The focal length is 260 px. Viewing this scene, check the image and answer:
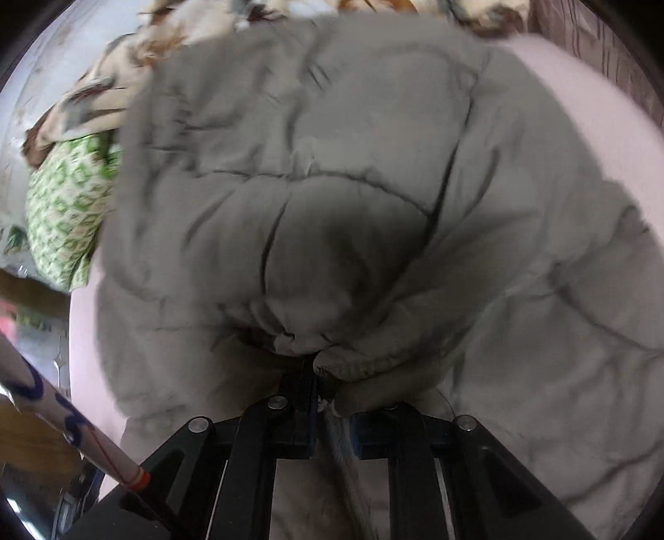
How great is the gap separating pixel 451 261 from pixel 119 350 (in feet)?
0.69

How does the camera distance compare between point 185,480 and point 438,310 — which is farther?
point 438,310

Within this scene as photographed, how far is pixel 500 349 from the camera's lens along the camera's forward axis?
93 millimetres

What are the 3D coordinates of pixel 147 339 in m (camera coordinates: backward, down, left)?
(-0.125, 0.042, 0.116)

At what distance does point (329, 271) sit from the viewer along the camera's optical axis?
0.10 m

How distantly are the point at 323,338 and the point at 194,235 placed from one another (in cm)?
8.6

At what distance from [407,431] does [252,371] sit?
0.269 ft

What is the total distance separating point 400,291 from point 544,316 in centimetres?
7.8

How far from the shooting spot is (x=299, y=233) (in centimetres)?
10.6

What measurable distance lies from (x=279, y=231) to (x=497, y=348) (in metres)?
0.11

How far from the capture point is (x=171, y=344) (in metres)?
0.12

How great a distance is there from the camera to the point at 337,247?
0.10 metres

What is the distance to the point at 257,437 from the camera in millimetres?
59

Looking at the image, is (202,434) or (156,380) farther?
(156,380)

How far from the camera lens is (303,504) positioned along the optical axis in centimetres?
9.1

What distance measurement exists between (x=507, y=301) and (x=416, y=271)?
0.169 feet

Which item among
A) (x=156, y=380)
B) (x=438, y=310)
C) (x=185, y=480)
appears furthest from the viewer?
(x=156, y=380)

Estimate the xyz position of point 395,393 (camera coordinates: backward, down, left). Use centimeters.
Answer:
(-8.0, 4.3, -2.3)

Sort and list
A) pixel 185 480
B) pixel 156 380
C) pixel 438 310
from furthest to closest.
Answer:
pixel 156 380 → pixel 438 310 → pixel 185 480

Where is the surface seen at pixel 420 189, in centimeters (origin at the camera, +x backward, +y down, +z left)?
(-9.8, -3.4, -3.7)

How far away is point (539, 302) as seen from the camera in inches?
3.67

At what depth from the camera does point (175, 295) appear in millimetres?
126

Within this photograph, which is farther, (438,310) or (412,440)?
(438,310)
